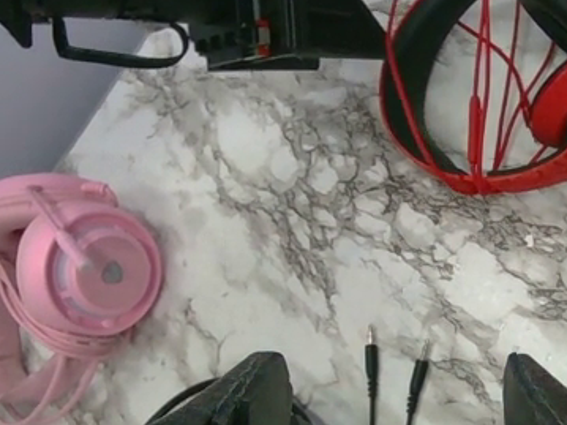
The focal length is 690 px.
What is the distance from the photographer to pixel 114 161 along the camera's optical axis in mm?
687

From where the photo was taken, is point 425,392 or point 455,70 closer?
point 425,392

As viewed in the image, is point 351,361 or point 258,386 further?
point 351,361

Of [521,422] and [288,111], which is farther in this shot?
[288,111]

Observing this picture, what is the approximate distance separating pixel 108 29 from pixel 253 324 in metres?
0.376

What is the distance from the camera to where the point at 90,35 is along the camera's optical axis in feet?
2.428

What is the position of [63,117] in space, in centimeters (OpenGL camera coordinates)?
(-21.8, 9.4, -76.7)

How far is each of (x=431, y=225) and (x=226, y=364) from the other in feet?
0.615

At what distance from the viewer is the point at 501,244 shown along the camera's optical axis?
0.425m

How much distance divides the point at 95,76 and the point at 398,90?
397 mm

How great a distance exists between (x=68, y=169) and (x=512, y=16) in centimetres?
44.9

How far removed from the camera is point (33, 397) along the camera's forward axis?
57.7cm

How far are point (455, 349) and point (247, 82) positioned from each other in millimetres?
313

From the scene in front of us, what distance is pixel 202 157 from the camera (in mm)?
618

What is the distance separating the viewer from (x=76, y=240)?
530 millimetres

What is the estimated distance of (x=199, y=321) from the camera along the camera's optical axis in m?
0.553

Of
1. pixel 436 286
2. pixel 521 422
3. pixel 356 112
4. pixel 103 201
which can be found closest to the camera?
pixel 521 422

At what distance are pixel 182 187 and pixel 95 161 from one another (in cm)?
12.5

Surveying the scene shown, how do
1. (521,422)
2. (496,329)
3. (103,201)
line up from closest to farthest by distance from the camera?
(521,422), (496,329), (103,201)

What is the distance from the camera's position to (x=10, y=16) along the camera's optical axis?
14.41 inches

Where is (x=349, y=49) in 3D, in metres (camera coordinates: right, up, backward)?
(0.042, 0.098, -0.428)

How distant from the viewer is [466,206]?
45.0 cm

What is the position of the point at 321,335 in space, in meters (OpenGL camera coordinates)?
(0.027, -0.087, -0.481)
